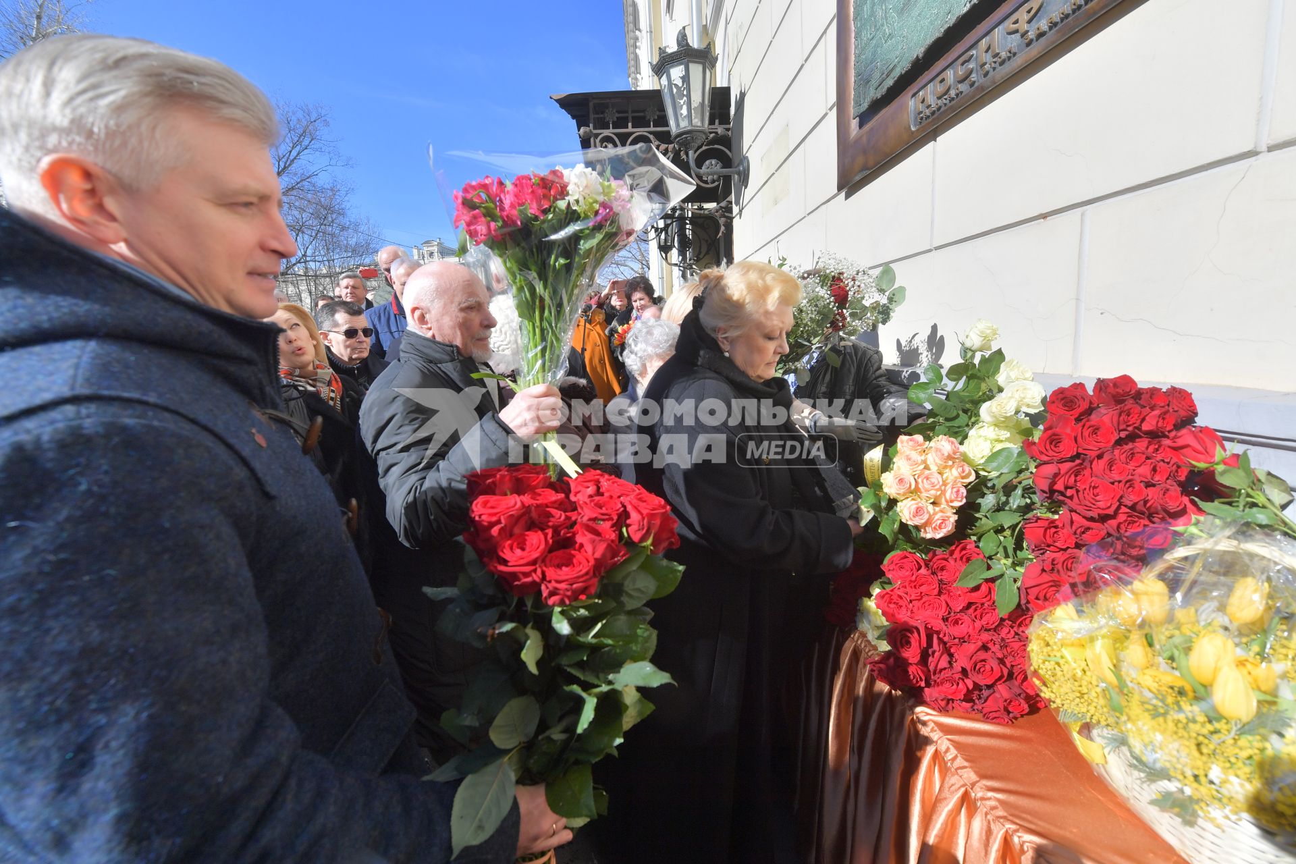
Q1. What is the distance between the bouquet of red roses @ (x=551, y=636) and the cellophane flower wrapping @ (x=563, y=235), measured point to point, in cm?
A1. The distance is about 75.8 centimeters.

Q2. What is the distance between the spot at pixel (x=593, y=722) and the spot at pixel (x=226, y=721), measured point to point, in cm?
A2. The distance is about 48.8 centimeters.

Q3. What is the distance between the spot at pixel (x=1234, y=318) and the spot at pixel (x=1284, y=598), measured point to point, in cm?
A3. The distance is about 57.3 centimeters.

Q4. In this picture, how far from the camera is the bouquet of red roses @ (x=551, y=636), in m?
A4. The depth is 1.042 meters.

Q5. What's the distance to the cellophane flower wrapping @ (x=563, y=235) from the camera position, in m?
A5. Its depth is about 1.370 meters.

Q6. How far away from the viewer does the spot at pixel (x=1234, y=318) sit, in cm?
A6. Close to 124.6 centimeters.

